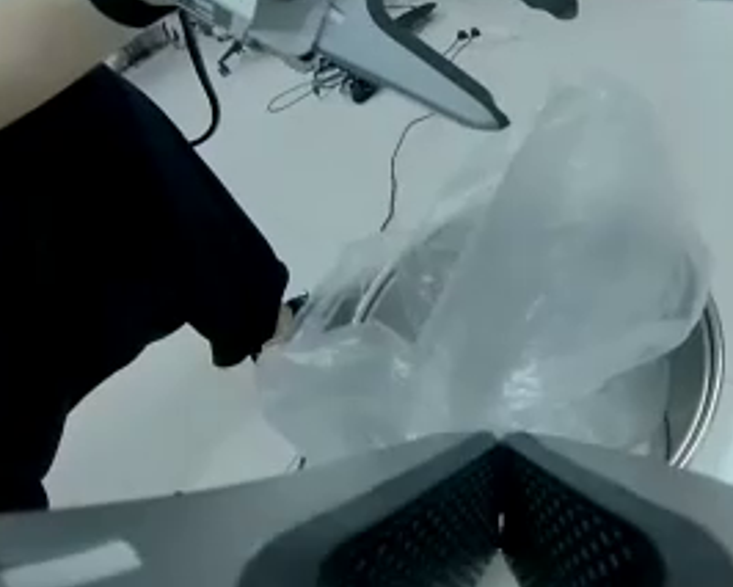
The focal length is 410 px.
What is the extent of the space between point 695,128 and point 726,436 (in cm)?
57.8

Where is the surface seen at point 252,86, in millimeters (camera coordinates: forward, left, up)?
(1854, 574, 929)

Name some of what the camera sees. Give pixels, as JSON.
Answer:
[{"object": "bag", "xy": [530, 241]}]

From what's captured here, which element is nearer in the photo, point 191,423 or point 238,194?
point 191,423

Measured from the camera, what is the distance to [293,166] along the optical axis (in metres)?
1.169

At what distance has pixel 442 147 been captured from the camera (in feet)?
2.928

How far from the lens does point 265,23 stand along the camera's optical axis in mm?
158

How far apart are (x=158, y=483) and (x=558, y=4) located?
896 mm

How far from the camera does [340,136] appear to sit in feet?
3.763

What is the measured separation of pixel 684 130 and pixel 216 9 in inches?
31.78

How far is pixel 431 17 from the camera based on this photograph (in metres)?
1.464

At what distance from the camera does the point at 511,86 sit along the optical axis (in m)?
0.915

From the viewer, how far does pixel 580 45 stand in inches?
35.09

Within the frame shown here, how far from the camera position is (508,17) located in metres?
1.169

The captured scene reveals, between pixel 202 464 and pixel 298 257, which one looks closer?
pixel 202 464

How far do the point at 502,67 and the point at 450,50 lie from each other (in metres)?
0.278

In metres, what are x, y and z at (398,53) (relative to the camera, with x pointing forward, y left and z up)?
(0.167, -0.009, 0.105)
